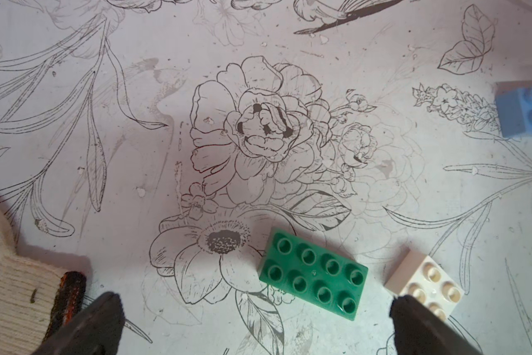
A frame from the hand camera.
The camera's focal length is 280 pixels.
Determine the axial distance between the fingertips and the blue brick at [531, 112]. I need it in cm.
13.1 cm

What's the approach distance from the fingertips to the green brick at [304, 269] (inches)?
2.5 in

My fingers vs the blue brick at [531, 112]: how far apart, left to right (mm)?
Right: 198 mm

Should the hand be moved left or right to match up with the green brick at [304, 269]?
Right

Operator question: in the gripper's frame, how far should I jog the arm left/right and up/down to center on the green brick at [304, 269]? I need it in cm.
Right: 2.8 cm and down: 5.4 cm

